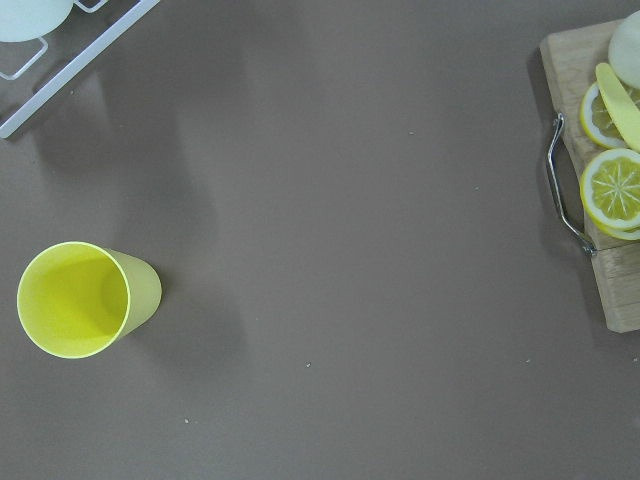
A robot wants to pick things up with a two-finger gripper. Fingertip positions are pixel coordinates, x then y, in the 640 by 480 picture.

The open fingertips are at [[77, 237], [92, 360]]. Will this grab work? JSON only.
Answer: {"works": true}

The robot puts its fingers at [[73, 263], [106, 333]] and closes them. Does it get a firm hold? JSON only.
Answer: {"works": false, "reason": "too_narrow"}

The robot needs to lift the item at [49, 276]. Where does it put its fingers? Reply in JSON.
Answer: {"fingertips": [[86, 234], [102, 360]]}

